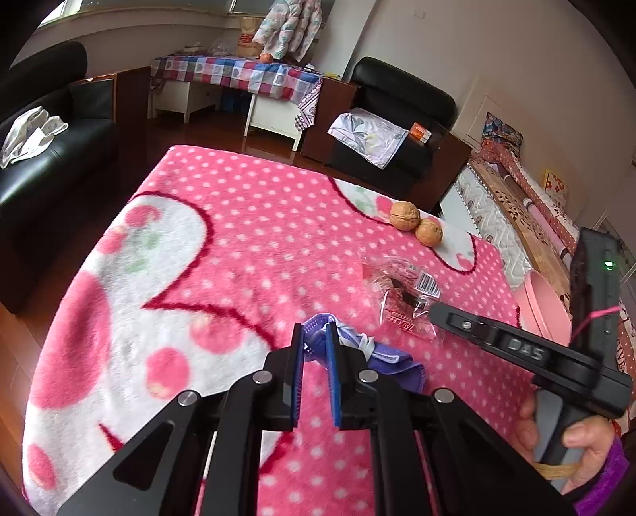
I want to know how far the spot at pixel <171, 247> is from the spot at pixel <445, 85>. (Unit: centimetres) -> It's about 217.3 cm.
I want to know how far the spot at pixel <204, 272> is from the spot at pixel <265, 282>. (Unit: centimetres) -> It's about 4.7 cm.
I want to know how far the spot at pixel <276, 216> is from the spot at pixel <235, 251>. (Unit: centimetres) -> It's about 6.1 cm.
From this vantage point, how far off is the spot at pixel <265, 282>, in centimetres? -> Its depth is about 18.2 cm.
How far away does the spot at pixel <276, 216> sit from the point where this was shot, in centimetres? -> Looks like 23.2 cm.
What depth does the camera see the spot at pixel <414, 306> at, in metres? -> I'd estimate 0.191 m.
